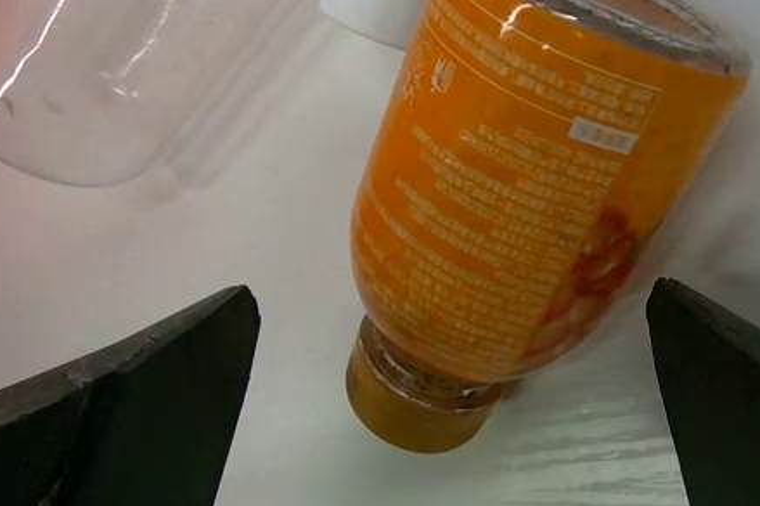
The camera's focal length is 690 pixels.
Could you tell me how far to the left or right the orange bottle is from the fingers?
0.5in to the right
